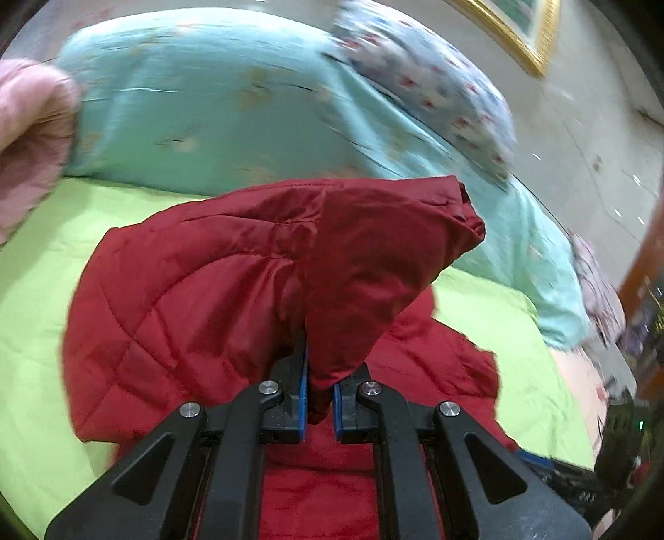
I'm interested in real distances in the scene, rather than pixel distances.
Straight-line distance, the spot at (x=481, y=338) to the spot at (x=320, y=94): 56.9cm.
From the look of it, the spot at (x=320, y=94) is 34.2cm from the camera.
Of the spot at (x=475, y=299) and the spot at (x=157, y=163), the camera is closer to the spot at (x=157, y=163).
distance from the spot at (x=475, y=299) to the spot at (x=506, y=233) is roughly 25.5cm
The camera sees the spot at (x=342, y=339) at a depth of 9.2cm.
